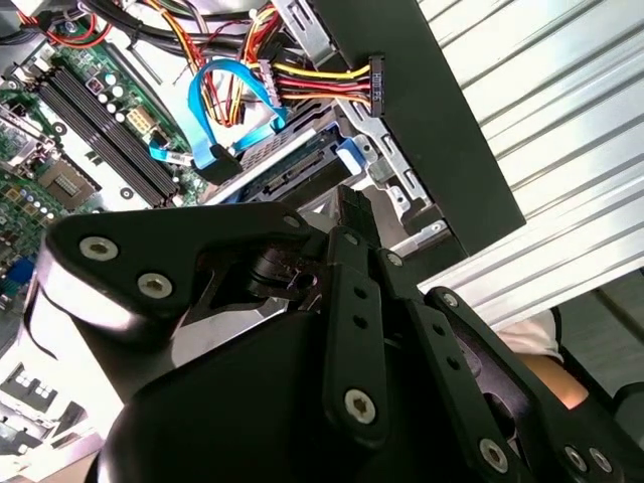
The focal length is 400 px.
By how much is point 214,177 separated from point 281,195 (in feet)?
0.230

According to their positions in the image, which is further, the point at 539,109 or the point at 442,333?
the point at 539,109

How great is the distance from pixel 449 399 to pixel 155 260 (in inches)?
2.45

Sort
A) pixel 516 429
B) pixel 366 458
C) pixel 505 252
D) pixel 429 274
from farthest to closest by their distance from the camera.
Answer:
pixel 505 252
pixel 429 274
pixel 516 429
pixel 366 458

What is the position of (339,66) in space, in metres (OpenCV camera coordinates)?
(0.009, -0.078, 0.179)

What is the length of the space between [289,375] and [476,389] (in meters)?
0.039

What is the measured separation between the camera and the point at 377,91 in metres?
0.164

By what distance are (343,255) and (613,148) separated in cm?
39.6

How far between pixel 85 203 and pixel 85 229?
35.9 centimetres

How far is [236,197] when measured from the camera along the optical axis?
233 millimetres

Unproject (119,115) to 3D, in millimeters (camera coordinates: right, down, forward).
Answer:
(-167, -103, 327)

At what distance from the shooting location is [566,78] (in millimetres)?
347

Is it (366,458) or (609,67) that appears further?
(609,67)

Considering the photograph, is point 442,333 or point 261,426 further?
point 442,333

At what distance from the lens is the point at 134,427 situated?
53mm

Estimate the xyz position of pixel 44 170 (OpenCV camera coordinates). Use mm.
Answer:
(-254, -64, 362)

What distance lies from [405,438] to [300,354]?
0.024 meters

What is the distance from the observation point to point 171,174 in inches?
14.31

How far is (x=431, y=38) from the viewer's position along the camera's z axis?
169 mm

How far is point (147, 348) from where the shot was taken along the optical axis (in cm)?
7.3

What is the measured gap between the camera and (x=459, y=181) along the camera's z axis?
0.204 metres

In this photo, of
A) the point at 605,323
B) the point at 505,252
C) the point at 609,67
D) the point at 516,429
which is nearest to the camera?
the point at 516,429

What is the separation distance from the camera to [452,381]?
0.079 meters
